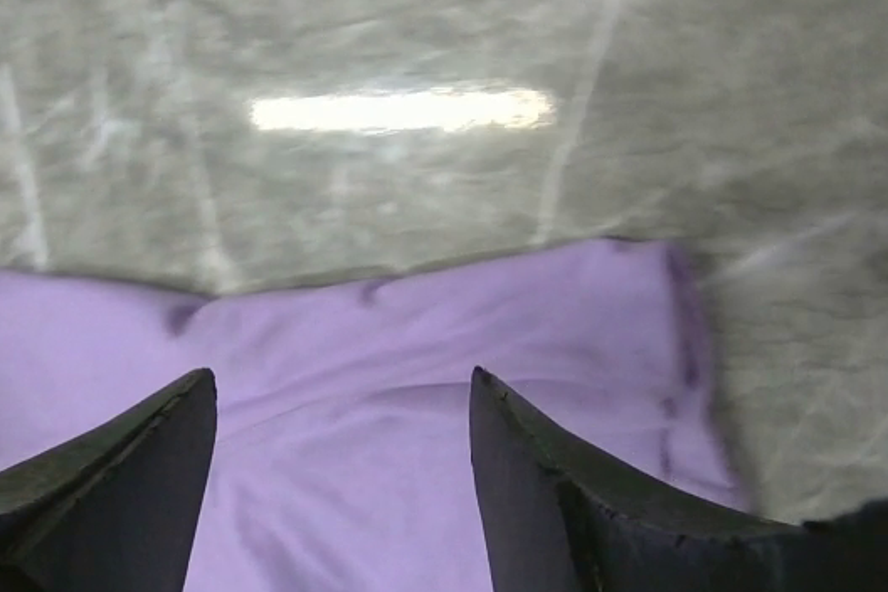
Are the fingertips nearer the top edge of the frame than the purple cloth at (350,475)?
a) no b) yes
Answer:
b
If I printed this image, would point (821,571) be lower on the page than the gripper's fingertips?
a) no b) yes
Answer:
b
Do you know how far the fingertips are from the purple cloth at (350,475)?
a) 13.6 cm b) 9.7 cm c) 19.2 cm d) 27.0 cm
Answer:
a
